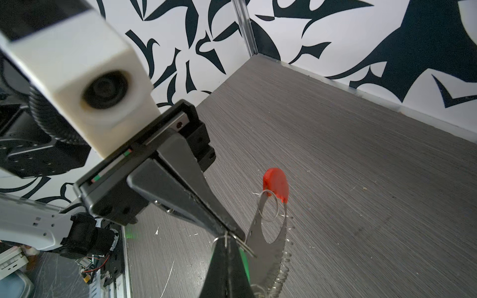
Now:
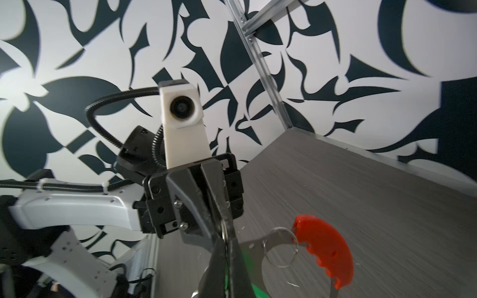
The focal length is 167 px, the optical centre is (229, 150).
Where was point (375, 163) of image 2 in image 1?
[331, 88]
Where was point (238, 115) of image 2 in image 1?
[199, 32]
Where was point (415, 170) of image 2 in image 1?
[361, 94]
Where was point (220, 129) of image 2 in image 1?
[177, 50]
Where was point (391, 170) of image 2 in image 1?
[343, 95]
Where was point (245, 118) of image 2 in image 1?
[207, 38]
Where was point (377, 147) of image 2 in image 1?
[335, 74]
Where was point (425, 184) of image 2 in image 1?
[366, 104]
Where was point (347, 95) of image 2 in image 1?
[320, 11]
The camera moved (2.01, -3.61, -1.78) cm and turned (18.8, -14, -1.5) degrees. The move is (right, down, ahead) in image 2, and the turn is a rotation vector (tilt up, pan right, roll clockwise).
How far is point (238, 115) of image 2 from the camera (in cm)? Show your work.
Match in image 1: (199, 32)
Lens distortion: small, but non-square pixels can throw off triangulation
Depth ≈ 70.0 cm
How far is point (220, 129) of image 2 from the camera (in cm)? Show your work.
Match in image 1: (177, 50)
Lens distortion: small, but non-square pixels can throw off triangulation
Depth ≈ 69.5 cm
